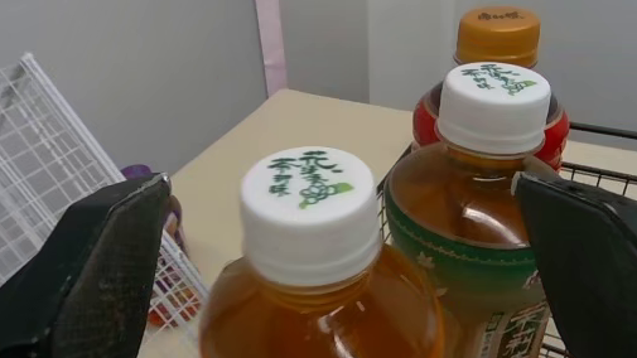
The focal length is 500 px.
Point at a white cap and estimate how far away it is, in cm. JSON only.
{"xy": [308, 202], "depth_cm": 9.2}
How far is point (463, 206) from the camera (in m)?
0.14
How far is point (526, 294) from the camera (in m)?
0.14
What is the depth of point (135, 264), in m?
0.08
